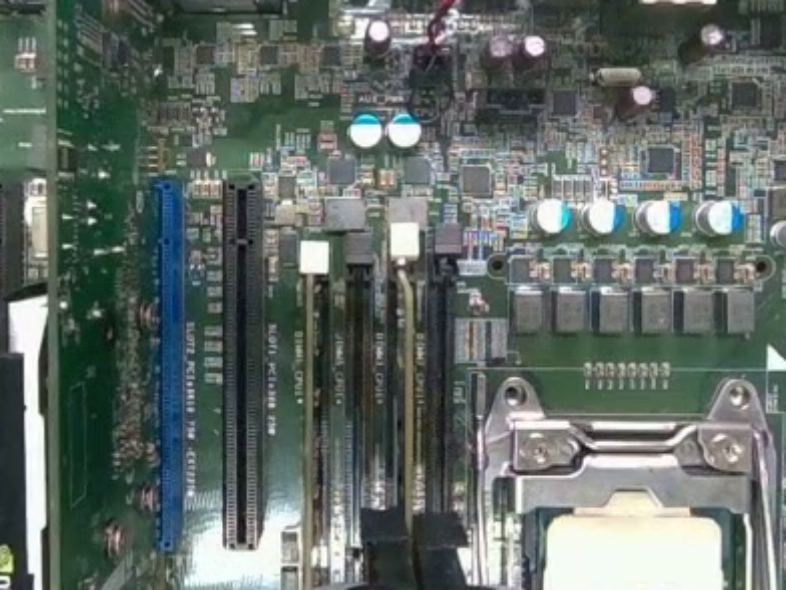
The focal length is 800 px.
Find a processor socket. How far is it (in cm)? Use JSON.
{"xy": [634, 550], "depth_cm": 19.3}
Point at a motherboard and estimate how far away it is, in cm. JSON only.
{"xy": [121, 51], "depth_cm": 15.7}
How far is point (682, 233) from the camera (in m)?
0.198
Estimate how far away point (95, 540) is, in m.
0.146
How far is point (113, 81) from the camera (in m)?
0.154
